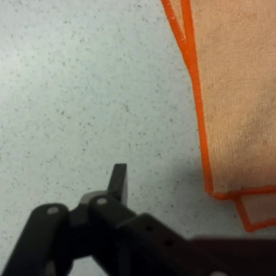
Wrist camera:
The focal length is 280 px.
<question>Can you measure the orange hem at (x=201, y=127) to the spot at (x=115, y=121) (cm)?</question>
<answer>6.2</answer>
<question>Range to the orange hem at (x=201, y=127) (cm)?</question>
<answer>19.8</answer>
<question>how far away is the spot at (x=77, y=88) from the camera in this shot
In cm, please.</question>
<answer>21.0</answer>
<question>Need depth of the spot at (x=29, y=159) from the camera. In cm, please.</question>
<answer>22.9</answer>
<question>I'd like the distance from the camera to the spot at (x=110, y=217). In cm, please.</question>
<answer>10.5</answer>
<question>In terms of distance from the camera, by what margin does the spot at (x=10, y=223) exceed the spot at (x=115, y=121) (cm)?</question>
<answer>3.5</answer>
